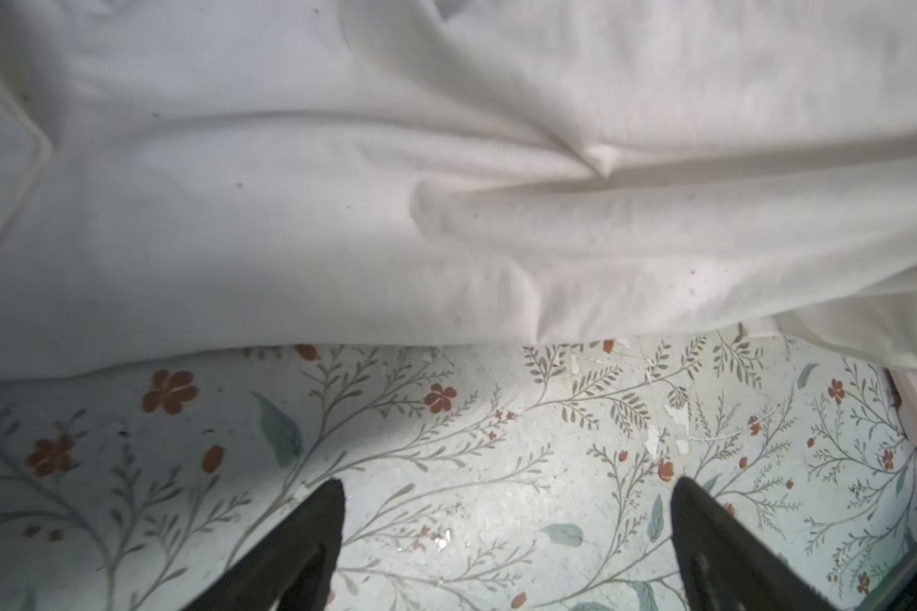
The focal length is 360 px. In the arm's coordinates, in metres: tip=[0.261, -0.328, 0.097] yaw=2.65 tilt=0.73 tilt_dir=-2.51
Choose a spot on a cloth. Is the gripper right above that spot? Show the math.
Cloth: pixel (376, 160)
Where the gripper would land: (440, 443)
Gap right in the picture ~ -0.035 m
Gap up in the picture ~ 0.122 m
Picture right, in the arm's axes = (cos(yaw), sin(yaw)) = (cos(2.65), sin(2.65)) = (-0.882, 0.472)
Picture up, in the arm's axes = (-sin(yaw), cos(yaw)) = (-0.472, -0.882)
Move = gap right * picture right + gap up * picture up = -0.035 * (-0.882, 0.472) + 0.122 * (-0.472, -0.882) = (-0.027, -0.124) m
Goal = tip + move = (0.261, -0.328) + (-0.027, -0.124) = (0.234, -0.452) m
Length of the move = sqrt((-0.027)**2 + (-0.124)**2) = 0.127 m
Lined up (within 0.02 m)? 0.127 >= 0.02, so no
